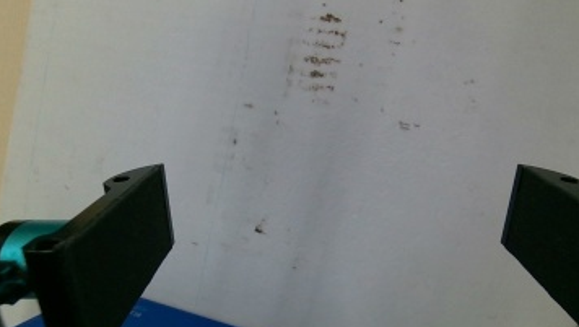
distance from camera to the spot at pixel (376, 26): 10.8 inches
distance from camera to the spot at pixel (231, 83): 11.6 inches
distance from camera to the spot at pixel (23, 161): 13.0 inches
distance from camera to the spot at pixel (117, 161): 12.4 inches
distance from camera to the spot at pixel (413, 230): 10.8 inches
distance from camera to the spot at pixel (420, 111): 10.7 inches
